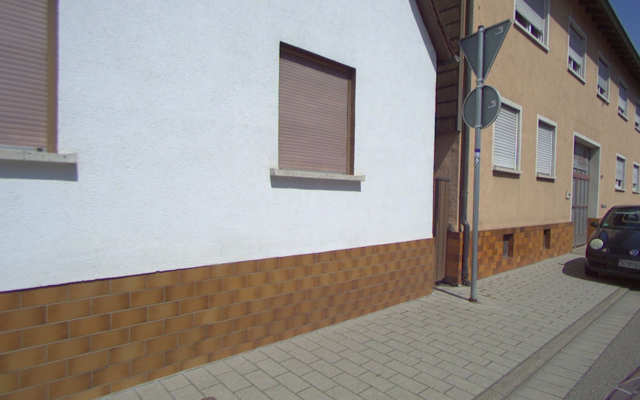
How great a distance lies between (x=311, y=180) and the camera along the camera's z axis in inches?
156

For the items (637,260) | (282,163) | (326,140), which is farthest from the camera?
(637,260)

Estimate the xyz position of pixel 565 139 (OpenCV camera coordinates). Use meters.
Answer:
(6.54, -1.55, 9.84)

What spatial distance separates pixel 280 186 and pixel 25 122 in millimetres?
1972

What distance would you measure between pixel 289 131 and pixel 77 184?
6.29ft

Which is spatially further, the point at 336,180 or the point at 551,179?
the point at 551,179

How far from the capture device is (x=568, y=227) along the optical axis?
1002 cm

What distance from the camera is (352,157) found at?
4.41 meters

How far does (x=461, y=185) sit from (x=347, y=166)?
2.70 m

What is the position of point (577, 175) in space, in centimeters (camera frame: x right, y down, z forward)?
(825, -74, 1177)

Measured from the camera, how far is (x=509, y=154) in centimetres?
767

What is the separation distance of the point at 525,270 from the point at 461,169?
2.80 meters

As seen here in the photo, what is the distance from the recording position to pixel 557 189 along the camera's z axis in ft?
31.5

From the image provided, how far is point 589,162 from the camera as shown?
497 inches

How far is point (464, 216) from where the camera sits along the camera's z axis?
6135 millimetres

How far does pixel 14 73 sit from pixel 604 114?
1591 cm

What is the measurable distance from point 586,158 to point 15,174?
14.9 m

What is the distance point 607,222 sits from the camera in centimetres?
765

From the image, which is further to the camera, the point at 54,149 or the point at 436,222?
the point at 436,222

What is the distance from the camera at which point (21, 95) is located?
7.86 ft

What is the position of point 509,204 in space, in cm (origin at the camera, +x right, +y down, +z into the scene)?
(388, 9, 755)

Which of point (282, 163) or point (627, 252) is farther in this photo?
point (627, 252)

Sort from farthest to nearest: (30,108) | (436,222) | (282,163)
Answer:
(436,222) → (282,163) → (30,108)
